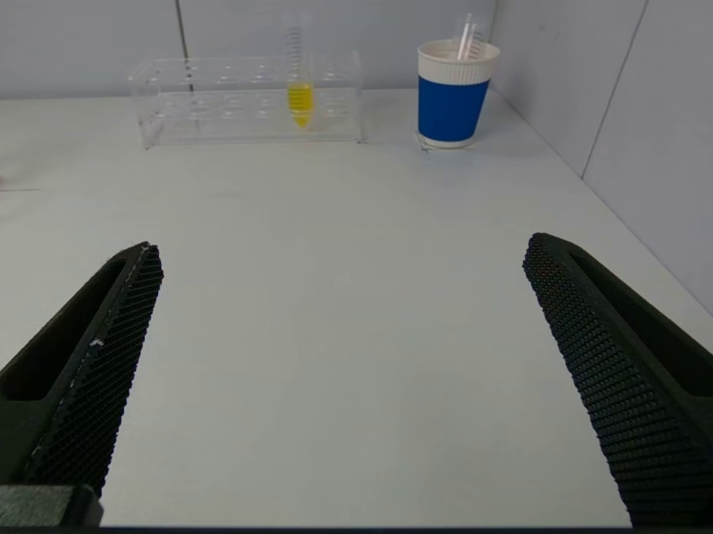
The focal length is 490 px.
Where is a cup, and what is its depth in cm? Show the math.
Location: (452, 78)
Endpoints: (458, 59), (458, 147)
Size in the image = 147 − 59 = 88 px
Actual size ≈ 8.7 cm
Distance = focal length × actual size / size in the image = 490 × 8.7 / 88 = 48.4 cm
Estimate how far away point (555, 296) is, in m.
0.11
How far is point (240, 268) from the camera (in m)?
0.35
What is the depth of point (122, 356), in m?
0.10
